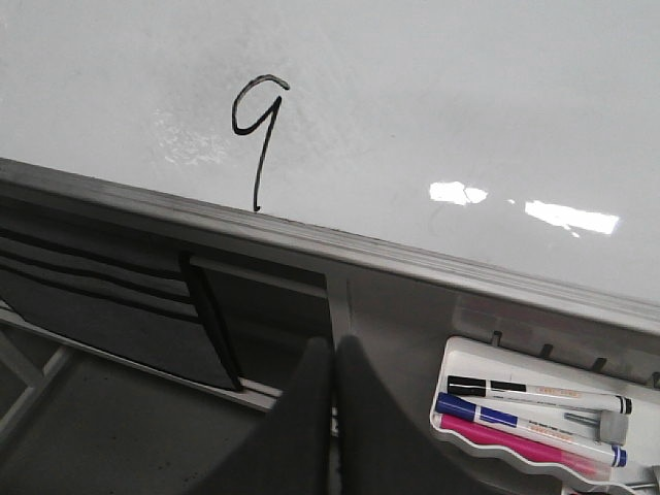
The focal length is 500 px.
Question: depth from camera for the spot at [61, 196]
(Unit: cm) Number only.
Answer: 41.2

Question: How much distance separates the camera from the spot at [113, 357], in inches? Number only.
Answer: 31.1

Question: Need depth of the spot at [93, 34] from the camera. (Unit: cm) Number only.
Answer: 38.1

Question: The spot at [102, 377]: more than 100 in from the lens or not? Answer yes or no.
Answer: no

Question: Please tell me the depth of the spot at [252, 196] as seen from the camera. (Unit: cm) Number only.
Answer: 36.1

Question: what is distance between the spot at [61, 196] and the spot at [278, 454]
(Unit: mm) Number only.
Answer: 408

